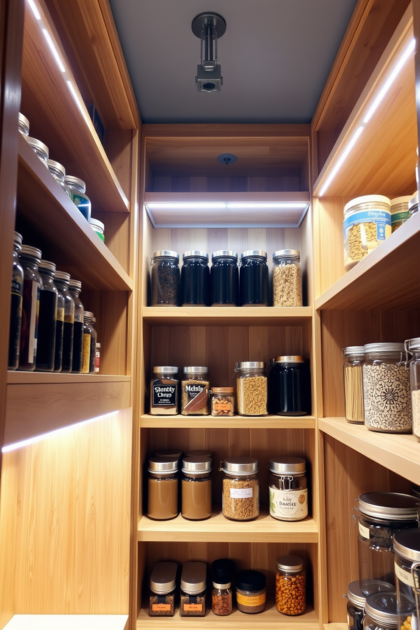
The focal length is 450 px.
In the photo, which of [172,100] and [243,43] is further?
[172,100]

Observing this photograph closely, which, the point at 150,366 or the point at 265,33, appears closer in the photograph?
the point at 265,33

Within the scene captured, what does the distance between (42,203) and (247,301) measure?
94cm

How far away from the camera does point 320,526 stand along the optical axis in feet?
4.88

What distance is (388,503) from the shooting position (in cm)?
121

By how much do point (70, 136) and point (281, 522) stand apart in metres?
1.40

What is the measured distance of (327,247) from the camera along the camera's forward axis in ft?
5.32

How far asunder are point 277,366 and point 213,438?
40 centimetres

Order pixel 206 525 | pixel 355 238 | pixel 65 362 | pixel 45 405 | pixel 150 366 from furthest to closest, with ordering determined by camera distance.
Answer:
pixel 150 366, pixel 206 525, pixel 355 238, pixel 65 362, pixel 45 405

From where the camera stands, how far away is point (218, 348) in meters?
1.86

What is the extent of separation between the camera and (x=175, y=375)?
1.71 metres

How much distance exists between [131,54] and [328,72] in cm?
62

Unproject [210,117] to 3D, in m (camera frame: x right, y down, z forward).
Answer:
(0.00, -0.74, 1.68)

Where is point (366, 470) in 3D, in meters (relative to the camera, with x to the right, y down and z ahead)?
(0.53, 0.52, 1.52)

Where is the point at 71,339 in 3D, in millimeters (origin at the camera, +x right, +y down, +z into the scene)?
(-316, 55, 1028)

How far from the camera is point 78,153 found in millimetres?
1262

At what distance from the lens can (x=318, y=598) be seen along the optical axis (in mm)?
1512

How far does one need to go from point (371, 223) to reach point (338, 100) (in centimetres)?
54

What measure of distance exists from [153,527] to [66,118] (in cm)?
129

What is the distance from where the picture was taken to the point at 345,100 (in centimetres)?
149

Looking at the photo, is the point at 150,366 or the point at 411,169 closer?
the point at 411,169

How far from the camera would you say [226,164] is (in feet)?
6.20

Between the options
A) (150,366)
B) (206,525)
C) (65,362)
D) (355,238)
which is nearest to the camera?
(65,362)
